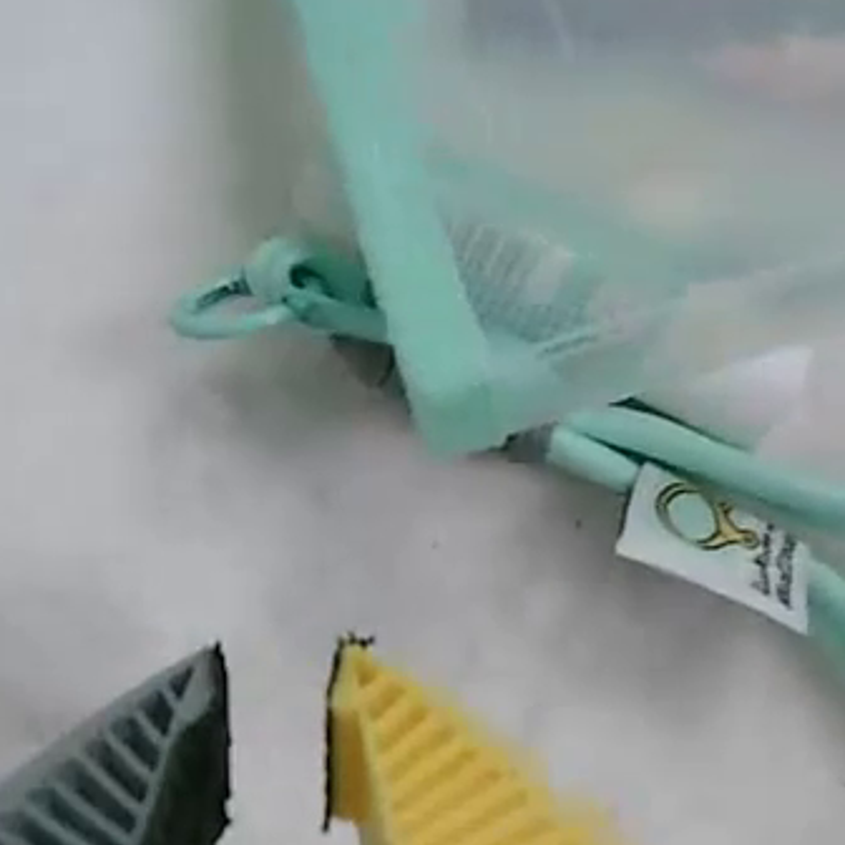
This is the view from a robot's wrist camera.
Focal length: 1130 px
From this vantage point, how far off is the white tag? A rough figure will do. 0.17m
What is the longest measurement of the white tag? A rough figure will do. 0.03m
